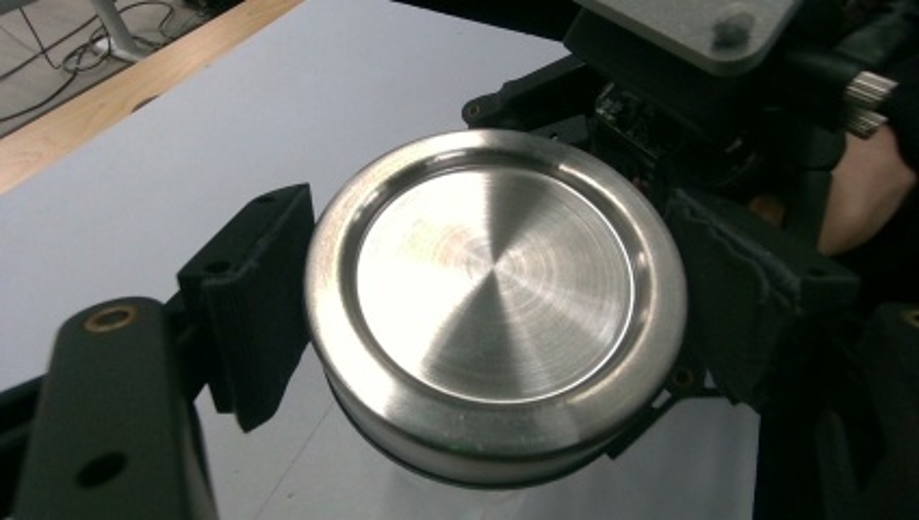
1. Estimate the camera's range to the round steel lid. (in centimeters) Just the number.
8.4
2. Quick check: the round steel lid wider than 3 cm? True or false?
true
